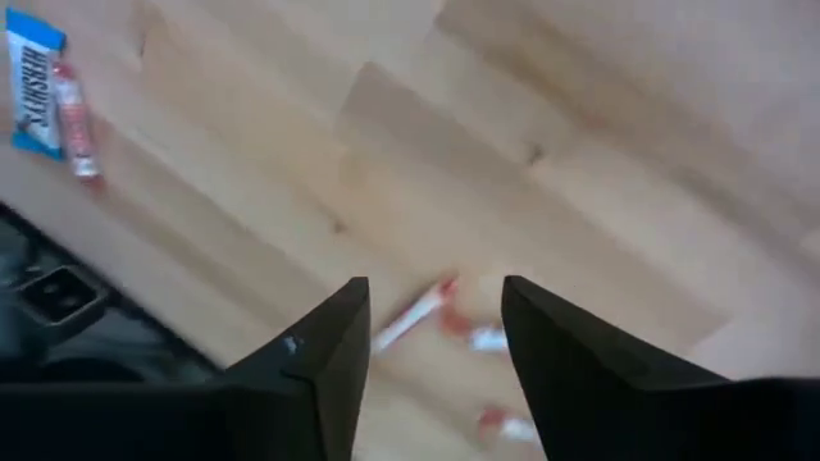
**In the wrist-mounted camera's picture, how far above or below the tool's aim does the pink sticks at (413,314) appear in cm?**
down 8.3 cm

**fingertips to the pink sticks at (413,314), forward component along the gripper's axis only in cm?**
12.3 cm

